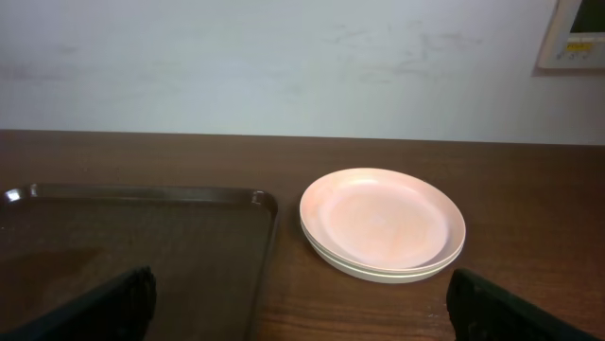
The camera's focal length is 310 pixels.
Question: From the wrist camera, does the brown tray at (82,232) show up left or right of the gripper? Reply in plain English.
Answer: Aligning the TCP with the brown tray requires a shift to the left.

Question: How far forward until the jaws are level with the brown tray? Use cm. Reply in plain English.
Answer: The along-axis distance from the fingertips to the brown tray works out to 23.6cm.

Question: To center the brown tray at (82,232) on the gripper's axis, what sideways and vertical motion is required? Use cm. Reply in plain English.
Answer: Aligning the claw with the brown tray at (82,232) in the gripper frame takes 27.0cm to the left and 15.6cm down.

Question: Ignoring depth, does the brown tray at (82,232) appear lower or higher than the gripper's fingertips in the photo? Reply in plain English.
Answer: In the photo, the brown tray at (82,232) appears higher than the gripper's fingertips.

